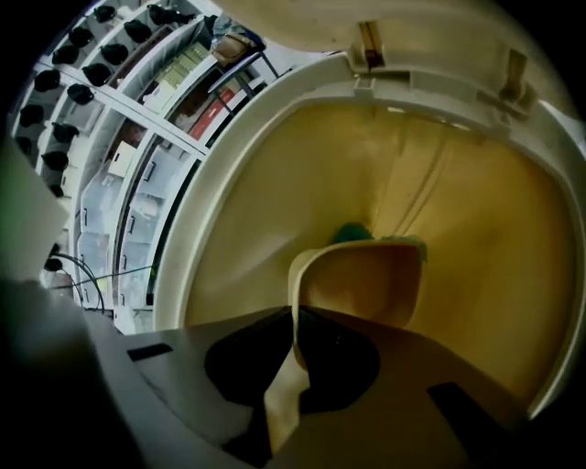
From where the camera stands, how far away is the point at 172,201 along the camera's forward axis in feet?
3.421

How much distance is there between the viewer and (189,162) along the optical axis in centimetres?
99.2

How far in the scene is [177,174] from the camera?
3.275 feet

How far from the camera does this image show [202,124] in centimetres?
94.0
